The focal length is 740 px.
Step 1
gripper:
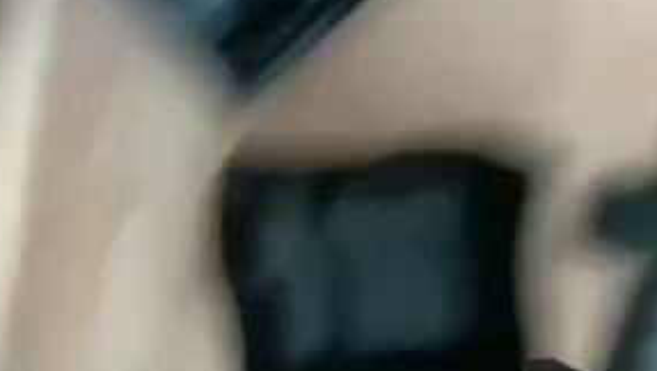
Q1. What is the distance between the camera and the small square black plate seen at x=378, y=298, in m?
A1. approx. 0.235 metres

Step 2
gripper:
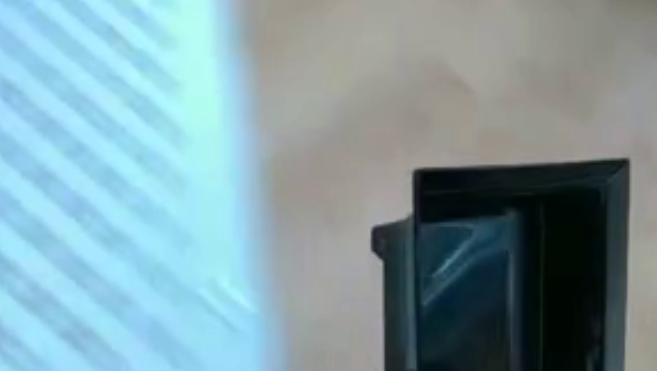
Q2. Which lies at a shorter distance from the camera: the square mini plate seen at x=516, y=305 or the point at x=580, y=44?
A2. the square mini plate seen at x=516, y=305

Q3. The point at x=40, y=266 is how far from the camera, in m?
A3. approx. 0.164 metres

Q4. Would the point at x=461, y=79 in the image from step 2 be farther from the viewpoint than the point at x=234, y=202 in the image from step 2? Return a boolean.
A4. true

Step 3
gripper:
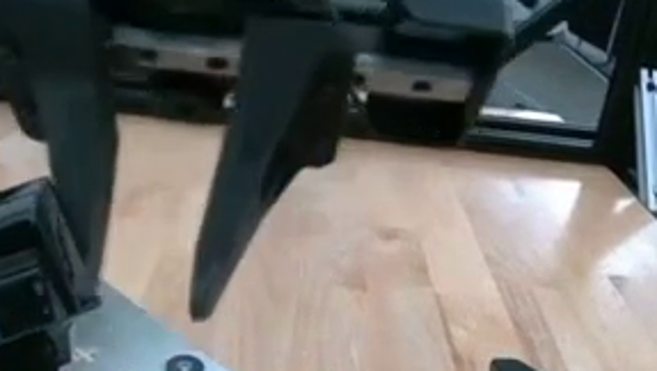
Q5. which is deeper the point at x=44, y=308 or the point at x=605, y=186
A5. the point at x=605, y=186

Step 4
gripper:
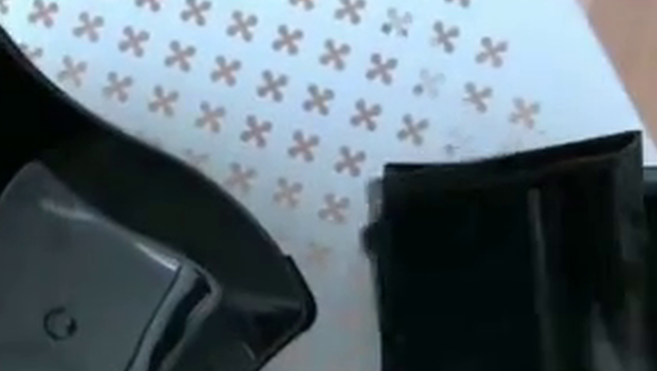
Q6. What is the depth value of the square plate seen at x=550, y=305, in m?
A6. approx. 0.143 metres

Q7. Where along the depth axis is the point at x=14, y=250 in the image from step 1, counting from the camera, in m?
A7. approx. 0.228 metres

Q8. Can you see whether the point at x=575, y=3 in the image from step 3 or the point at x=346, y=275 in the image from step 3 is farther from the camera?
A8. the point at x=575, y=3 in the image from step 3

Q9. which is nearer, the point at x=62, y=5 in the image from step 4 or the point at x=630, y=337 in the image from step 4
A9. the point at x=630, y=337 in the image from step 4

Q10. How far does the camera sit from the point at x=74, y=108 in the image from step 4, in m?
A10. approx. 0.143 metres

